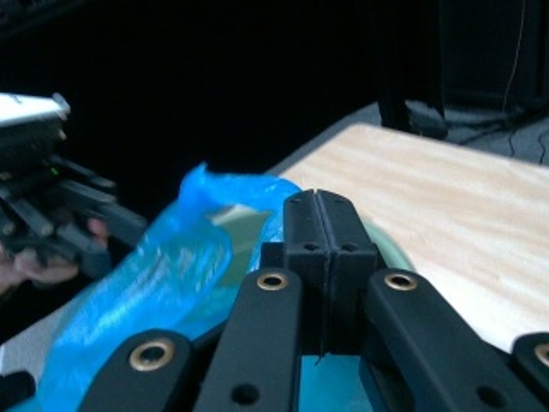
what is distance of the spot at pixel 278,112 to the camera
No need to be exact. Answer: Maybe 1.4m.
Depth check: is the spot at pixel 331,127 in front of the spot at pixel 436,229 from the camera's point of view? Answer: nope
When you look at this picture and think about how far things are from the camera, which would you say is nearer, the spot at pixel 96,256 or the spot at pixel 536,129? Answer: That would be the spot at pixel 96,256.
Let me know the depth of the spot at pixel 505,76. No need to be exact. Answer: It's roughly 1.4m from the lens.
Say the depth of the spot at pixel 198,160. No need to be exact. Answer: 1.3m.
